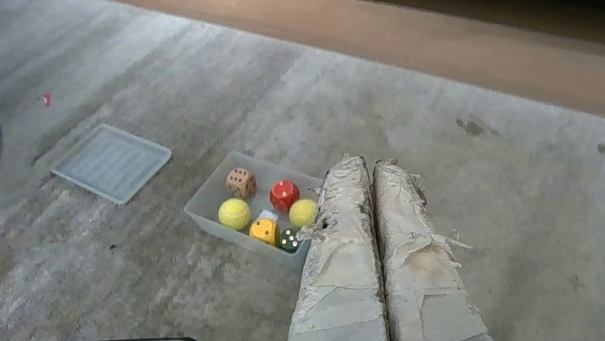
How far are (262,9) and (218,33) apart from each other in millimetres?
194

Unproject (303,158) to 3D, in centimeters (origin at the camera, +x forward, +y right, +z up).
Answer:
(101.0, 0.3, 2.6)

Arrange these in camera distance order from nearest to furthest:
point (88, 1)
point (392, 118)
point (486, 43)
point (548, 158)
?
point (548, 158) < point (392, 118) < point (486, 43) < point (88, 1)

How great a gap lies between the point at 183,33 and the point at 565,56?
1.191m

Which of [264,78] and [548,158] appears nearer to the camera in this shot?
[548,158]

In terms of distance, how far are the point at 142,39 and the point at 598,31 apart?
143.4 centimetres

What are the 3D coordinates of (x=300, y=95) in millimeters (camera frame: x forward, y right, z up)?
(1170, -4, 203)

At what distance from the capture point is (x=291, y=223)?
87.8 centimetres

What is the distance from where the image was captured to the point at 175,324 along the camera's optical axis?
2.561ft

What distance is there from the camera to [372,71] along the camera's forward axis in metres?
1.195

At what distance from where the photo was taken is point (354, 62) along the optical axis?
1.230 m

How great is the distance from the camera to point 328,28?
1.383m

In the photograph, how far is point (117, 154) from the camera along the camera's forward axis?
1117 millimetres

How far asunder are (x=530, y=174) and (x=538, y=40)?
0.527 meters

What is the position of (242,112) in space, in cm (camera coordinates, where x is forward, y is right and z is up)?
(115.5, -16.1, 15.2)

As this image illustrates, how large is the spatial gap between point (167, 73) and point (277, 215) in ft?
2.227

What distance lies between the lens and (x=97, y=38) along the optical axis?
5.080 feet

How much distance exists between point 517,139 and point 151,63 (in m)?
1.100

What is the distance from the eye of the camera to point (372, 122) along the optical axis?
41.50 inches

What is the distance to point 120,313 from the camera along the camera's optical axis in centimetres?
81.3

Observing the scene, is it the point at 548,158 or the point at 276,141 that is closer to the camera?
the point at 548,158

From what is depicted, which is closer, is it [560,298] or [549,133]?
[560,298]

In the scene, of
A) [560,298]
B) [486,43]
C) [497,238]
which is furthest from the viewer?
[486,43]
